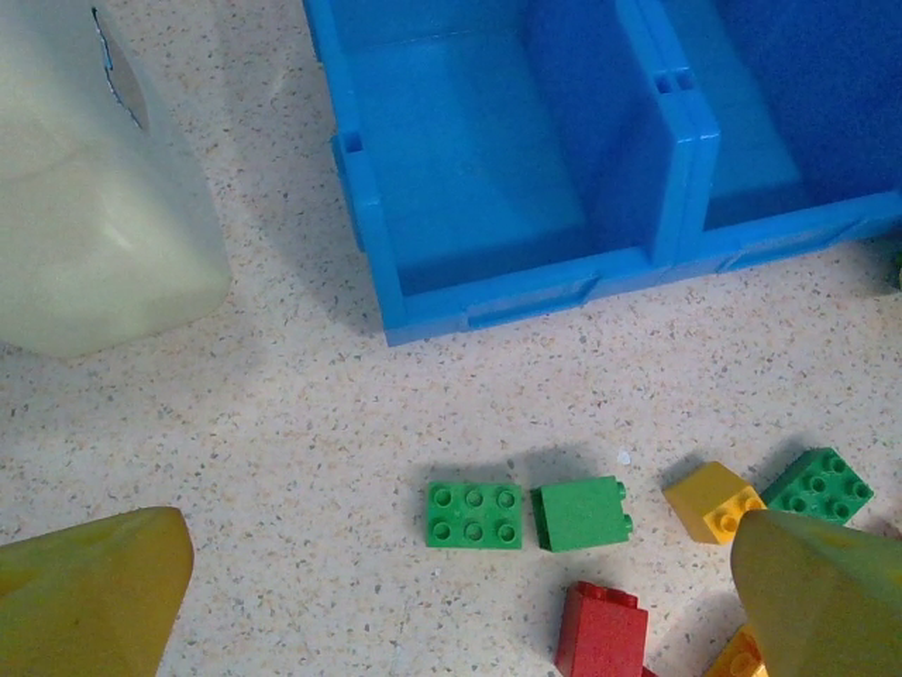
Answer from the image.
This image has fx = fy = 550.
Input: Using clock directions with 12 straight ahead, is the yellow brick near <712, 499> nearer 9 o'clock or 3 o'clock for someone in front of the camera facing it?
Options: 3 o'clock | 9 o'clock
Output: 9 o'clock
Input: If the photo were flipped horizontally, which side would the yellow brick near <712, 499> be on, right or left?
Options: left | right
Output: left
